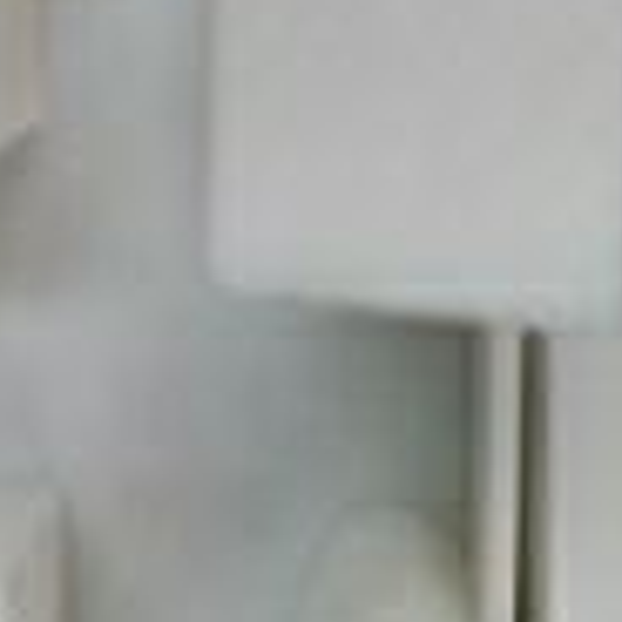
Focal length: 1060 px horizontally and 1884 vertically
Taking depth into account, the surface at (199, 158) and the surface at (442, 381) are 4.1 centimetres apart.
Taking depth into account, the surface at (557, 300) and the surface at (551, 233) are 0.3 centimetres apart.
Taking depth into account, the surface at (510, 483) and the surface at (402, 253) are 6.8 centimetres apart.
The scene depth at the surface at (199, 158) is 16.3 centimetres.
